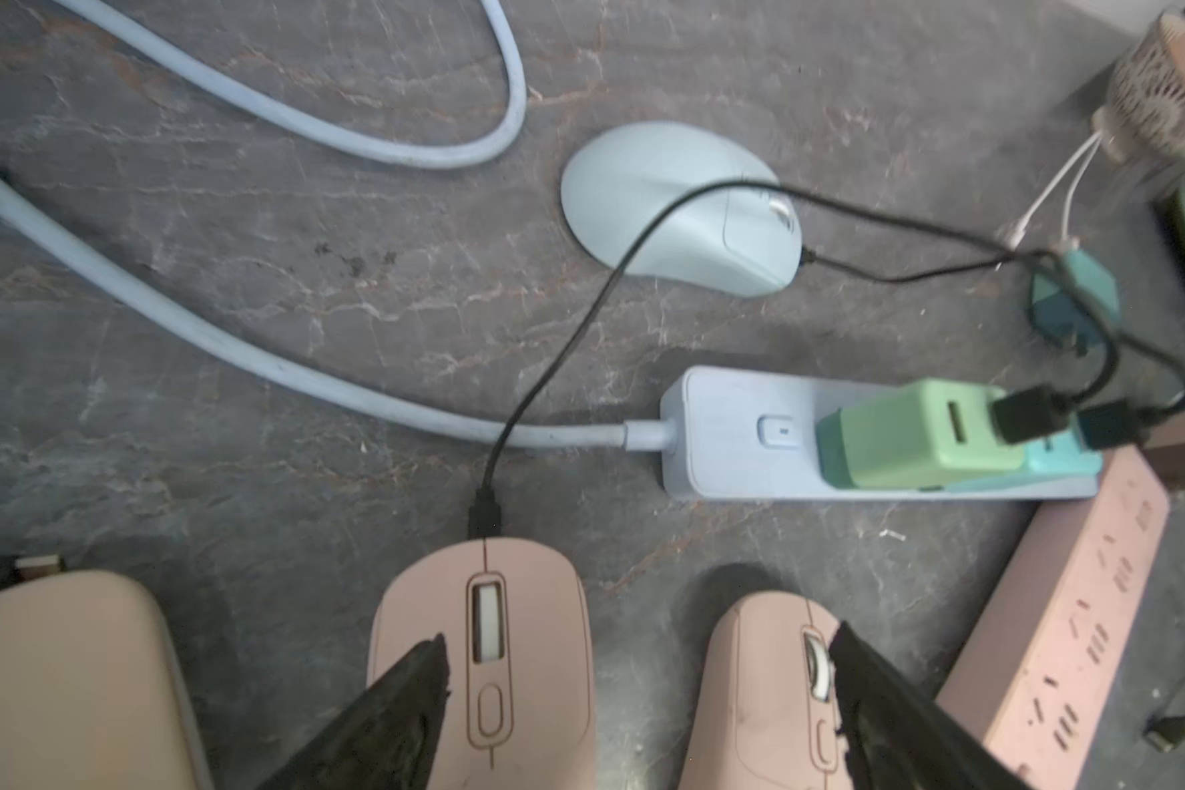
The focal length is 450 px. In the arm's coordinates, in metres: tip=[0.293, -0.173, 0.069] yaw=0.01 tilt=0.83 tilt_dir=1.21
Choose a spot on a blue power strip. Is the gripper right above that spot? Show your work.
Blue power strip: at (736, 445)
Spot straight below the gripper: (587, 627)
Gap right in the image ≈ 0.052 m
Gap up in the image ≈ 0.052 m
Image right, in the arm's axes = (cos(yaw), sin(yaw)) = (cos(0.01), sin(0.01)) = (1.000, 0.010)
Image up, in the arm's axes = (-sin(yaw), cos(yaw)) = (-0.010, 1.000)
Move = gap right × image right + gap up × image up = 0.052 × (1.000, 0.010) + 0.052 × (-0.010, 1.000) = (0.051, 0.053) m
Goal = tip + move = (0.293, -0.173) + (0.051, 0.053) = (0.344, -0.120) m
Distance to move = √(0.051² + 0.053²) = 0.074 m
Lined up (within 0.02 m)? 0.074 ≥ 0.02, so no
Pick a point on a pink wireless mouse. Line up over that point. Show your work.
Pink wireless mouse: at (519, 610)
Spot straight below the gripper: (587, 627)
Gap right in the image ≈ -0.020 m
Gap up in the image ≈ 0.005 m
Image right, in the arm's axes = (cos(yaw), sin(yaw)) = (cos(0.01), sin(0.01)) = (1.000, 0.010)
Image up, in the arm's axes = (-sin(yaw), cos(yaw)) = (-0.010, 1.000)
Move = gap right × image right + gap up × image up = -0.020 × (1.000, 0.010) + 0.005 × (-0.010, 1.000) = (-0.020, 0.005) m
Goal = tip + move = (0.293, -0.173) + (-0.020, 0.005) = (0.273, -0.168) m
Distance to move = √((-0.020)² + 0.005²) = 0.021 m
Lined up already (within 0.02 m)? 0.021 ≥ 0.02, so no
